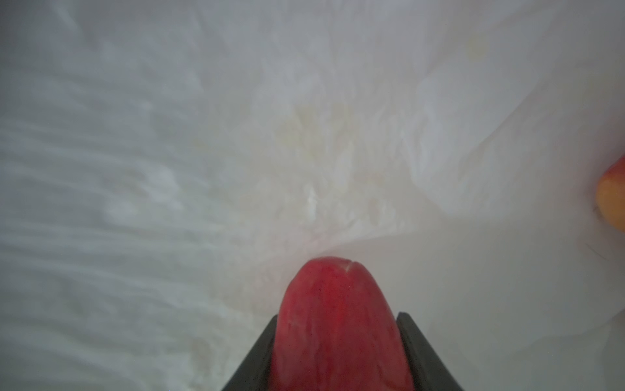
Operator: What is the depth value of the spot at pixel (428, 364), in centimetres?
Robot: Close to 6.4 centimetres.
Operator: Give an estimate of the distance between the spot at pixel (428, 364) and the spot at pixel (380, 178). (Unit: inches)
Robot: About 5.0 inches.
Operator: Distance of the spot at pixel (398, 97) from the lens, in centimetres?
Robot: I'd say 18.1 centimetres.
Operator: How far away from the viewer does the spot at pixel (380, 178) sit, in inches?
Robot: Around 6.8 inches.
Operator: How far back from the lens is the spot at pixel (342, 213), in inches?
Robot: Its depth is about 6.9 inches.
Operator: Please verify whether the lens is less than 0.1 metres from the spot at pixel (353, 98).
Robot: nope
